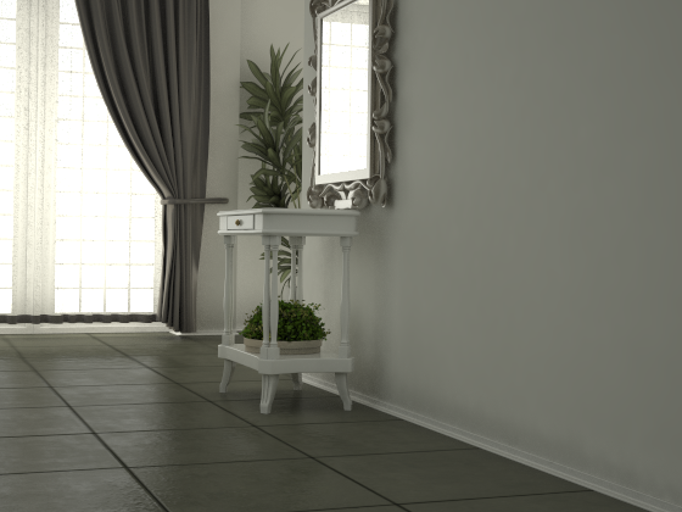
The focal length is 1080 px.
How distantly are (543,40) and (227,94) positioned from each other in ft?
15.0

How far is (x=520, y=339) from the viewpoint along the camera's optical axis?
345 cm

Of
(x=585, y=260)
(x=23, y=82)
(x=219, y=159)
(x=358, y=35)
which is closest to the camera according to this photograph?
(x=585, y=260)

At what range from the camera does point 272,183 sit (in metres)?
7.55

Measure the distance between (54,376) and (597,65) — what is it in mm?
3195

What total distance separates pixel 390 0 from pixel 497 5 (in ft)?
2.62

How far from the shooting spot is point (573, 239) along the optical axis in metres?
3.19

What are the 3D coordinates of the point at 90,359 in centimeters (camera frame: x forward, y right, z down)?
(595, -140, 58)

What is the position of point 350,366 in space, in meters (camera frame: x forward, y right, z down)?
(4.31, 0.03, 0.44)

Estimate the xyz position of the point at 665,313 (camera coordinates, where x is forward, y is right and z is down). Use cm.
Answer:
(281, 83, 15)

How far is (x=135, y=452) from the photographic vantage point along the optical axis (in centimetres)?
338

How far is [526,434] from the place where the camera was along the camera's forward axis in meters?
3.41

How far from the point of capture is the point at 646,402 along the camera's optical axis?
2885 millimetres

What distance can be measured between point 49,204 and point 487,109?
169 inches

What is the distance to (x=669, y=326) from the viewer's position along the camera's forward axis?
280 cm

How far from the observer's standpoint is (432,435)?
382 centimetres

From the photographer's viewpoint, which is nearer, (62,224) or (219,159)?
(62,224)

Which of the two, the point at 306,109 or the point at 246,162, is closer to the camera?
the point at 306,109

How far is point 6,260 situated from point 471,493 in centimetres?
488

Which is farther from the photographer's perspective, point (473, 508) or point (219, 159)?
point (219, 159)

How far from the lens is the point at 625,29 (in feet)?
9.74

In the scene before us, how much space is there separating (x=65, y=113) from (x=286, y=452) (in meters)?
4.33

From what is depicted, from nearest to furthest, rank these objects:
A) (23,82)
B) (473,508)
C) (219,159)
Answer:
(473,508)
(23,82)
(219,159)
